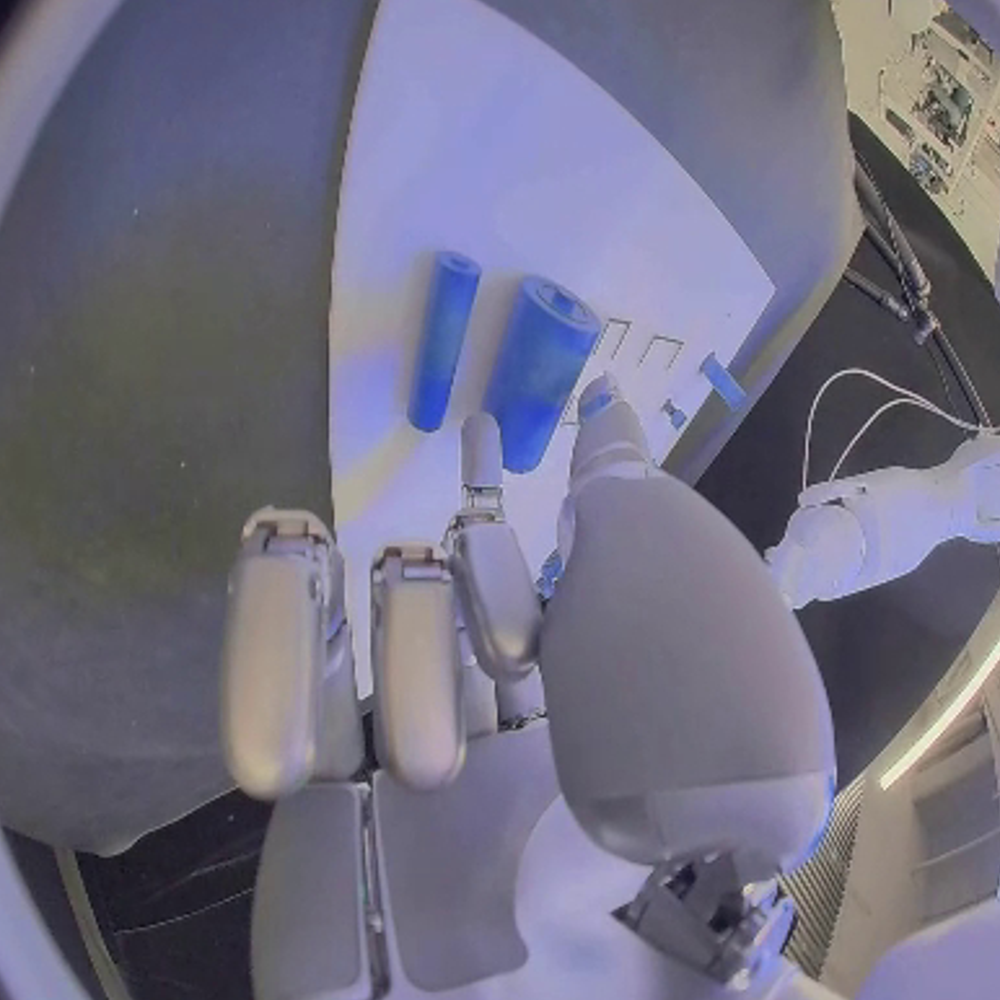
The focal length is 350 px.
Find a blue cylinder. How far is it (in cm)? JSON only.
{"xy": [550, 338], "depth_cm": 11.3}
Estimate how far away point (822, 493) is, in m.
0.337
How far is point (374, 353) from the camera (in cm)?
10.2
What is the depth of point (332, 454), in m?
0.116
